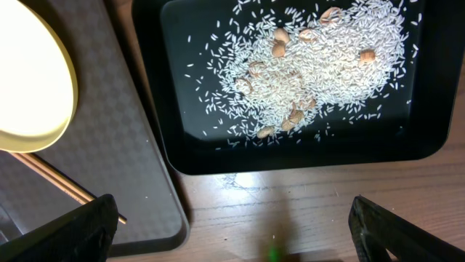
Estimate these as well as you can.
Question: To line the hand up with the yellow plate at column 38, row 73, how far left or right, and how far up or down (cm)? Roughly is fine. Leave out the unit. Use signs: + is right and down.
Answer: -23, -2

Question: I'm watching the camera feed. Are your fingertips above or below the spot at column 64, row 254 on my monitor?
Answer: above

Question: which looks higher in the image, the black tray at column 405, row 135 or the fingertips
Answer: the black tray at column 405, row 135

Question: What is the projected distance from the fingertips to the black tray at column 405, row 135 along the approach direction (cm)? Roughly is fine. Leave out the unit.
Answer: 16

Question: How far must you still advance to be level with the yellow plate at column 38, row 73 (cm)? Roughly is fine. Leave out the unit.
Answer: 20

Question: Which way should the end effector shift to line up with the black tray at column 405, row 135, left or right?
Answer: right

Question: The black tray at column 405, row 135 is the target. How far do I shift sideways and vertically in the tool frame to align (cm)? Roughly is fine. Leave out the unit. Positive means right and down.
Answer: 19, 4

